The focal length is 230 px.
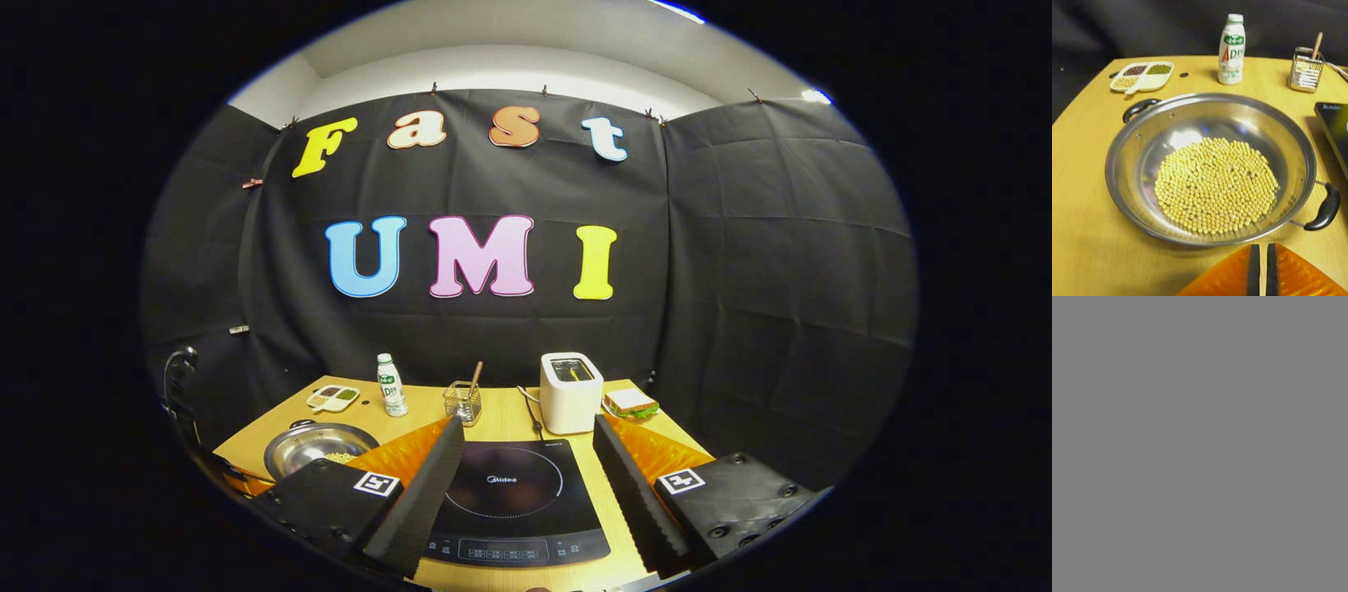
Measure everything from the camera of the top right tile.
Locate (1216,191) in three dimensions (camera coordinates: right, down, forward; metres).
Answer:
(0.021, 0.067, 0.307)

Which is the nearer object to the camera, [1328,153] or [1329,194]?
[1329,194]

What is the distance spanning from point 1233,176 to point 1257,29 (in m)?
0.654

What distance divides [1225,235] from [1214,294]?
17.0 cm

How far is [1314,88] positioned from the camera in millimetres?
514

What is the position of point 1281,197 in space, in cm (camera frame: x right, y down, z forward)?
(10.3, 7.6, 27.8)

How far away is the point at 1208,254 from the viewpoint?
0.249 metres

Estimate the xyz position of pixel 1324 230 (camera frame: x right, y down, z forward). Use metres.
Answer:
(0.158, 0.128, 0.252)

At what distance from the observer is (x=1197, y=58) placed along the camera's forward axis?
2.348 ft

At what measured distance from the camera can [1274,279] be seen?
96mm

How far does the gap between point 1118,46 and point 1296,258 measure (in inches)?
33.67

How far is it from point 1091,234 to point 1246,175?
0.818ft

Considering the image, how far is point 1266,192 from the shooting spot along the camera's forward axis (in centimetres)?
29.7

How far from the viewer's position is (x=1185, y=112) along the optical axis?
1.190 feet

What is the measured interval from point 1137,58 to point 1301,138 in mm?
673

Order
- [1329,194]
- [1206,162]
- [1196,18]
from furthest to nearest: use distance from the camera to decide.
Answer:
[1196,18] → [1206,162] → [1329,194]

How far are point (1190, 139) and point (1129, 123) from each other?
0.104m

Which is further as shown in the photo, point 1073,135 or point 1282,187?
point 1073,135

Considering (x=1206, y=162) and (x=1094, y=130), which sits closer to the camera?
(x=1206, y=162)

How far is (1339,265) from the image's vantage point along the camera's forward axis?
0.209 meters

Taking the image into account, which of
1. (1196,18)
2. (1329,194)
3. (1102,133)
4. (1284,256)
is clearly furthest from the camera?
(1196,18)

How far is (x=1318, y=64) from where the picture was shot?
47.4cm

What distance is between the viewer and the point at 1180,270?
0.773 feet
